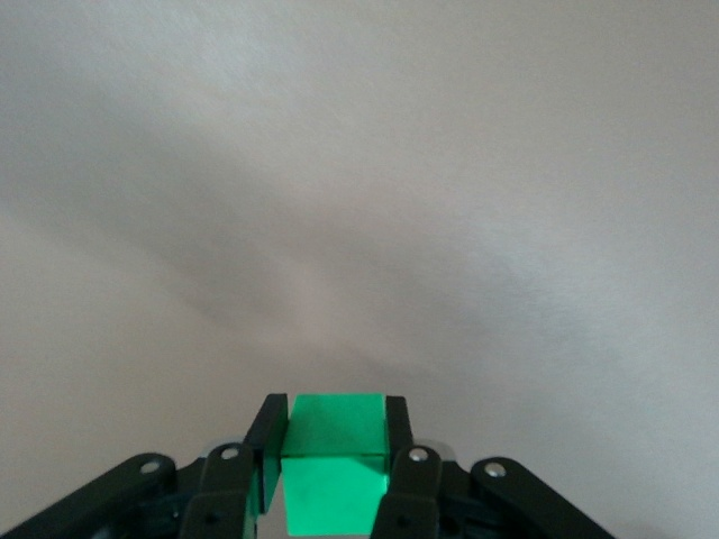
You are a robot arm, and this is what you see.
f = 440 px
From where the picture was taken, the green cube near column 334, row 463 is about 13cm away.
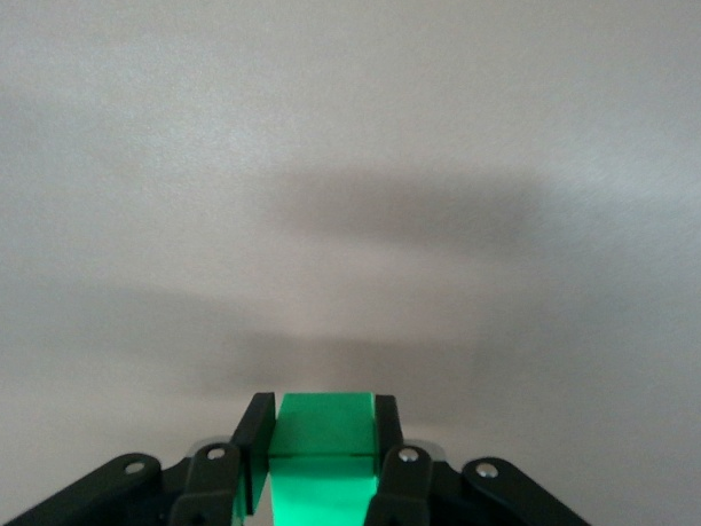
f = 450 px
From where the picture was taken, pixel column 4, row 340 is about 22cm away.
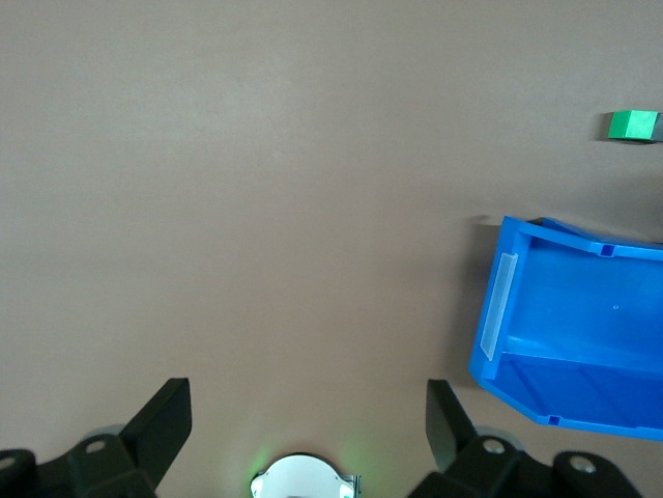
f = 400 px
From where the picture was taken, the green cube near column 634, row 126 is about 51cm away.
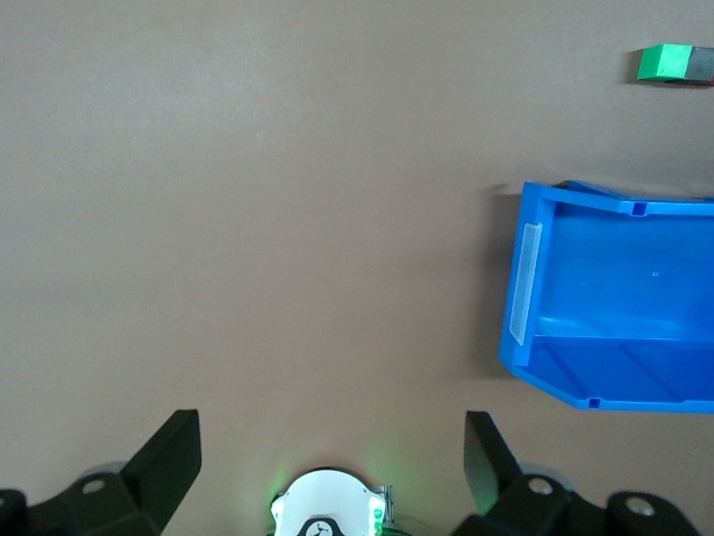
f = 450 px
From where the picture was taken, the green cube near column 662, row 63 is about 49cm away.
